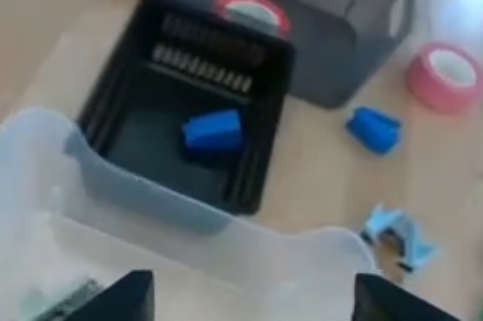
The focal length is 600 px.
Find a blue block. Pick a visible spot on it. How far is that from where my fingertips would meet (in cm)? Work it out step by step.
Where the fingertips would meet: pixel (249, 298), depth: about 11.0 cm
Blue block: pixel (212, 132), depth: about 39.8 cm
Forward = object depth - fingertip depth = 39.8 - 11.0 = 28.8 cm
Right of the fingertips: about 0.2 cm
Down from the fingertips: about -6.0 cm
Distance = sqrt(forward^2 + right^2 + down^2) = sqrt(28.8^2 + 0.2^2 + (-6.0)^2) = 29.4 cm
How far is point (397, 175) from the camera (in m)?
0.451
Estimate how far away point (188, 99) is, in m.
0.438
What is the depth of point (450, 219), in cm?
43.8
